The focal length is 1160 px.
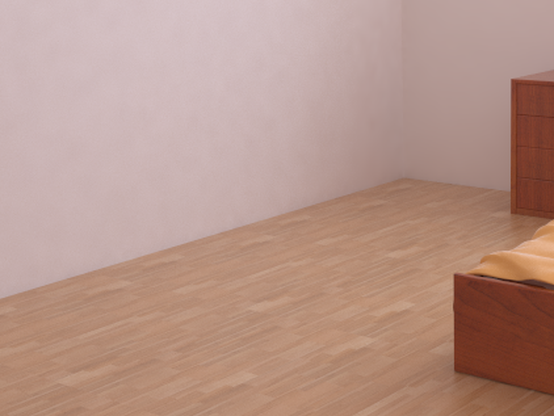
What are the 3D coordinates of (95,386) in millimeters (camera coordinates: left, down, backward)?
(518, 511, -3421)

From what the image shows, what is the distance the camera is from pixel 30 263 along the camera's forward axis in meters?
4.39

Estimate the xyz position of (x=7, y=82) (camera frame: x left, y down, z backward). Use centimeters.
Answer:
(95, -45, -421)

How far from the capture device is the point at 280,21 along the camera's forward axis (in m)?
5.25

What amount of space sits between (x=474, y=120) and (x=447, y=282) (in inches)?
67.7

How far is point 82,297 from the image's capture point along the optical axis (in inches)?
168

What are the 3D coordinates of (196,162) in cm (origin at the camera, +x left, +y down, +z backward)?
(34, -20, -496)

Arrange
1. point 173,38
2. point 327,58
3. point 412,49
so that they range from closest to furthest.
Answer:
point 173,38 → point 327,58 → point 412,49

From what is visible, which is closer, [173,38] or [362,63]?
[173,38]

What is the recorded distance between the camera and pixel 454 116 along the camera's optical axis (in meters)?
5.85

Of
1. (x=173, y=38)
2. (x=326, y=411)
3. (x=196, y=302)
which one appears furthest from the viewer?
(x=173, y=38)

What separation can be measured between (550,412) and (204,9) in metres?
2.50

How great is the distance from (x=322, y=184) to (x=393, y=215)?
0.47m

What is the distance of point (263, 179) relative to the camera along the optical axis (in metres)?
5.30

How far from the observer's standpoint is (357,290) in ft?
13.8

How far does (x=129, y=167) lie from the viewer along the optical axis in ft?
15.4

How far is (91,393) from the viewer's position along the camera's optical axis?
337cm

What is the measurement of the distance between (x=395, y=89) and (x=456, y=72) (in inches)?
13.9

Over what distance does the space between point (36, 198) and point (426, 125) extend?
7.70ft

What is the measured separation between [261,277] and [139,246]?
2.03 ft

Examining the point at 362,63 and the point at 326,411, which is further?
the point at 362,63

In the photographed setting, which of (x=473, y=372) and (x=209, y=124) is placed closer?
(x=473, y=372)

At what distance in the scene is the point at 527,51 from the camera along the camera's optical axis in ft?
18.1
